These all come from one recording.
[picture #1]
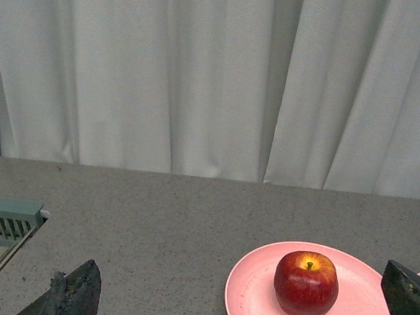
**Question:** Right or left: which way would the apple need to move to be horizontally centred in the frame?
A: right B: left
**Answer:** B

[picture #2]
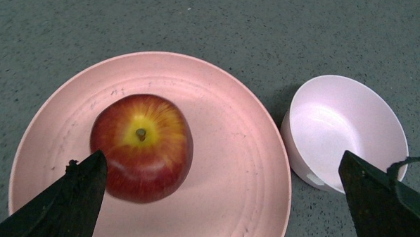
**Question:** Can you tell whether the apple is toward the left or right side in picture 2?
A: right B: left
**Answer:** B

